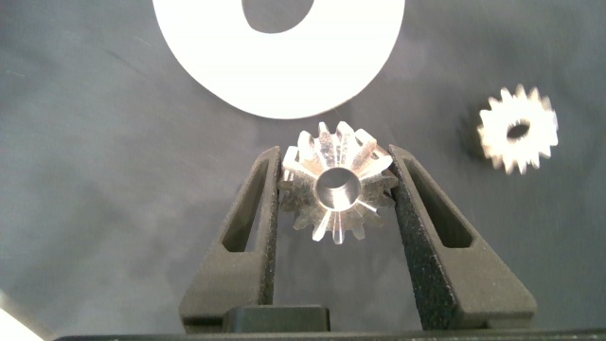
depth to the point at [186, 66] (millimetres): 181
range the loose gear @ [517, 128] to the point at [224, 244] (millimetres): 178
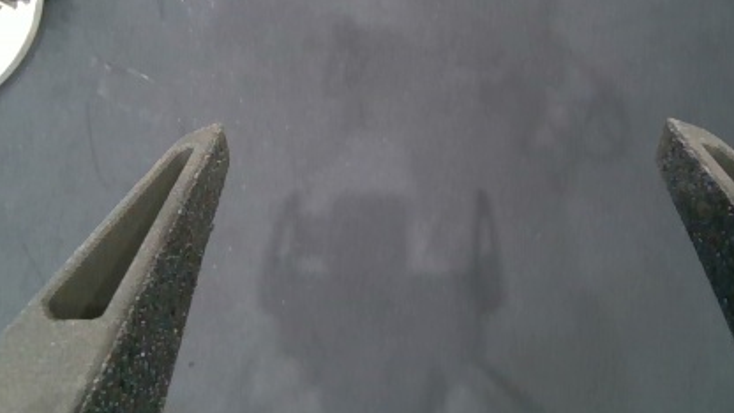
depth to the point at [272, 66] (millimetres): 308
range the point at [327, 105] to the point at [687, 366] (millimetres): 250
